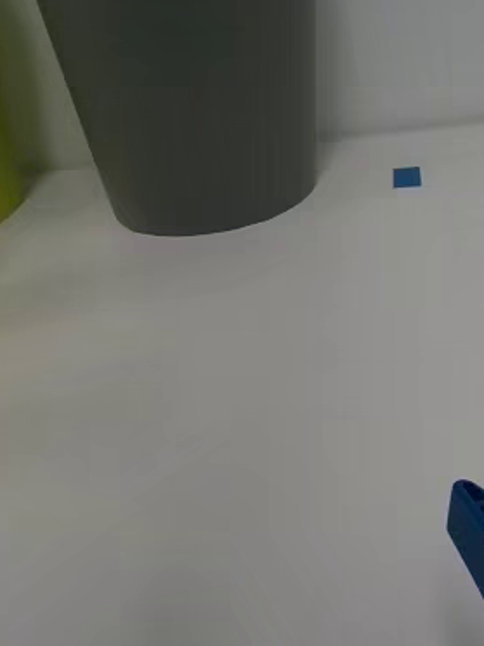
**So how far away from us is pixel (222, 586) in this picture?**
approx. 22.5 centimeters

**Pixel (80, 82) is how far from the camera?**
approx. 43.0 centimeters

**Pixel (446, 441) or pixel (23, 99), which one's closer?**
pixel (446, 441)

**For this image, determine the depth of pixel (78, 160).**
approx. 63.2 centimeters

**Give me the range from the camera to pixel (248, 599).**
approx. 22.0 centimeters

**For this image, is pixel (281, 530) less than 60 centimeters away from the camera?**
yes

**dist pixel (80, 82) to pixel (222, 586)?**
approx. 33.2 centimeters

